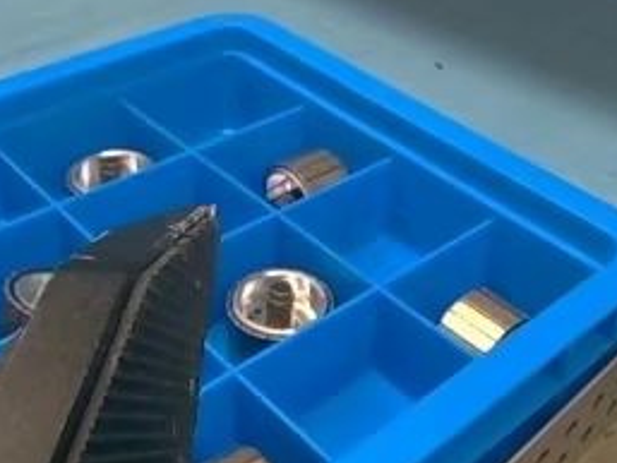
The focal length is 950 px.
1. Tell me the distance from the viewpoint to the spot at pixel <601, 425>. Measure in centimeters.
31.1
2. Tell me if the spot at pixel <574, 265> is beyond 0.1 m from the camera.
yep
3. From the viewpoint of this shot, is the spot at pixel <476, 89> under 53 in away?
yep
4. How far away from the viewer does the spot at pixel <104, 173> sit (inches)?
15.3
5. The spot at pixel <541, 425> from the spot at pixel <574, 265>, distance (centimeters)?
5.6
